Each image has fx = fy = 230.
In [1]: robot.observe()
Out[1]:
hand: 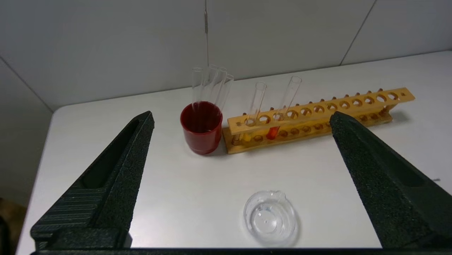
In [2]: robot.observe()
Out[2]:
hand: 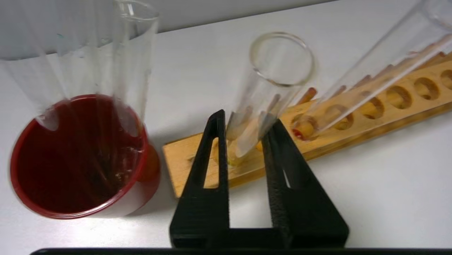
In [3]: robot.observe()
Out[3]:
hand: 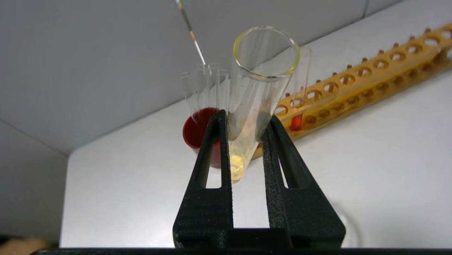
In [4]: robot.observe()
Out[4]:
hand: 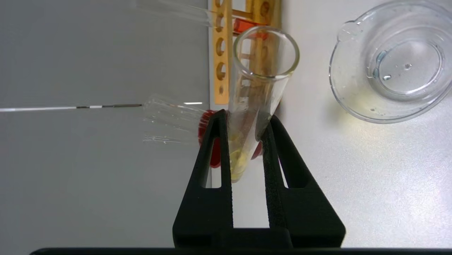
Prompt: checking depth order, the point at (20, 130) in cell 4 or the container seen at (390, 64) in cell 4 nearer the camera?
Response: the container seen at (390, 64) in cell 4

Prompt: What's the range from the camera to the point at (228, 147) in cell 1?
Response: 50.2 centimeters

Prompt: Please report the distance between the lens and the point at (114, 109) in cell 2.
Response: 16.4 centimeters

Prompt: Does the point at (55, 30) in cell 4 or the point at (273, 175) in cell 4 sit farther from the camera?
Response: the point at (55, 30) in cell 4

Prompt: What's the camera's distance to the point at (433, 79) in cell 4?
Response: 17.8 centimeters

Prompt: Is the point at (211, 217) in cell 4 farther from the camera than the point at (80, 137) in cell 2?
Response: nope

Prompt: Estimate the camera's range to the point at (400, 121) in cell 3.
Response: 39.3 centimeters

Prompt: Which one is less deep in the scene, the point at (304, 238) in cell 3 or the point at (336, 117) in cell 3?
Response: the point at (304, 238) in cell 3

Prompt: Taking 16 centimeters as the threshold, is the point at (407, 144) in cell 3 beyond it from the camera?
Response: yep

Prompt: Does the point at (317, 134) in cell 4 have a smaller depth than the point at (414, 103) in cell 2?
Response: nope

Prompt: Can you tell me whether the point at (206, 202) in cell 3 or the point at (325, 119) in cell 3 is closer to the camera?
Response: the point at (206, 202) in cell 3

